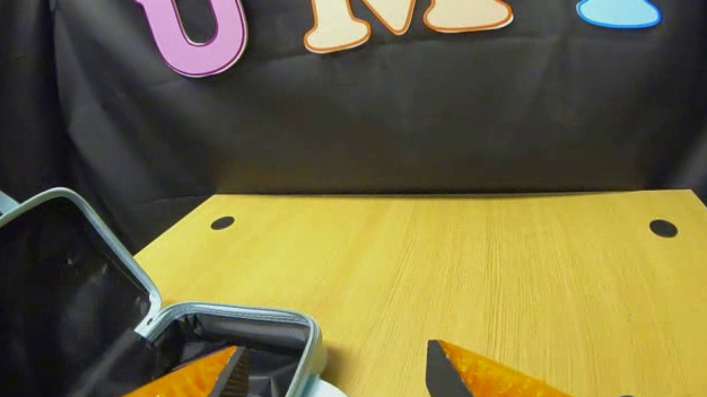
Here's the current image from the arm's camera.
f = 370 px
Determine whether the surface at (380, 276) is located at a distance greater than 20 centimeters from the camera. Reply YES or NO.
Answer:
YES.
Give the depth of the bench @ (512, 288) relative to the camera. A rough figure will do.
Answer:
Roughly 44 centimeters.
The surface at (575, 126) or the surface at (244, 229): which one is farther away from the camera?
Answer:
The surface at (244, 229).
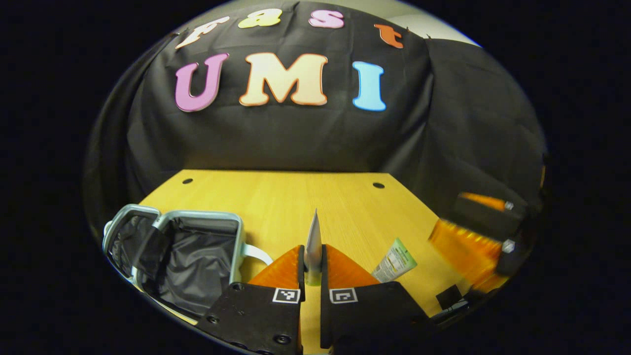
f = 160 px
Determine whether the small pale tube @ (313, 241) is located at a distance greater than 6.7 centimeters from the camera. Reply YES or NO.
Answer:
YES.
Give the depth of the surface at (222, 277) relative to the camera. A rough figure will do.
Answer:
Roughly 20 centimeters.
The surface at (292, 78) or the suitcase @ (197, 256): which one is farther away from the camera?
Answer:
The surface at (292, 78).
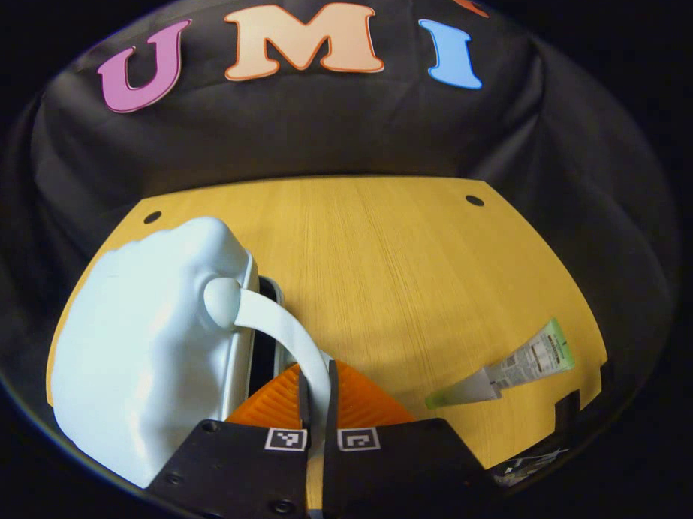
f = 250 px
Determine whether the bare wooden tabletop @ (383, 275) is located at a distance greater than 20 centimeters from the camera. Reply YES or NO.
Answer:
YES.
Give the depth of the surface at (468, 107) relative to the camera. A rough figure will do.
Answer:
Roughly 45 centimeters.
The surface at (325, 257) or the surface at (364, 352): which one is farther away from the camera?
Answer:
The surface at (325, 257).
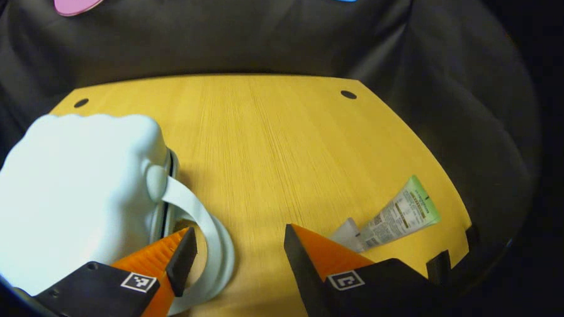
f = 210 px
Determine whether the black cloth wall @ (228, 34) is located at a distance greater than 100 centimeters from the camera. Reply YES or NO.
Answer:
NO.
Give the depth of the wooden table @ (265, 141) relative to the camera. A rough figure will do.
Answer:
Roughly 38 centimeters.
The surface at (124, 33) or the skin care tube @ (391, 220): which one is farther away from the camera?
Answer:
The surface at (124, 33).
